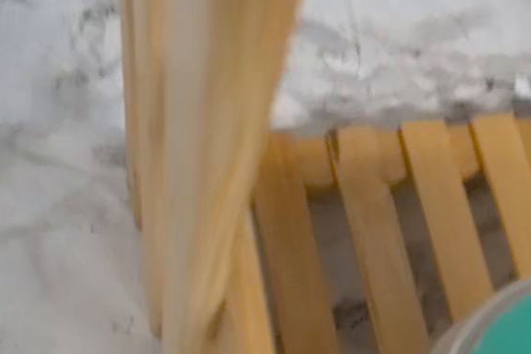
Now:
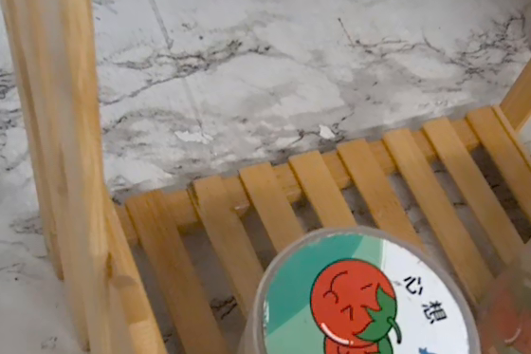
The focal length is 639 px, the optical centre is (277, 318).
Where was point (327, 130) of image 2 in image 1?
[525, 84]
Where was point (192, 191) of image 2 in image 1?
[332, 140]
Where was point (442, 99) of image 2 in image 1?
out of view
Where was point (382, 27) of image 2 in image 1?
out of view
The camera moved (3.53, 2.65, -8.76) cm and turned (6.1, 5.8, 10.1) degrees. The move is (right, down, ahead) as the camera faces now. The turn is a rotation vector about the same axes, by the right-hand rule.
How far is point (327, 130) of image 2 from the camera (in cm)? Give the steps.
Same point in image 1: (525, 84)
Lens distortion: small, but non-square pixels can throw off triangulation
Depth by eye ≈ 39.8 cm
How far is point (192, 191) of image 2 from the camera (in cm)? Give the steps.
Same point in image 1: (332, 140)
Lens distortion: small, but non-square pixels can throw off triangulation
Depth by eye ≈ 33.8 cm
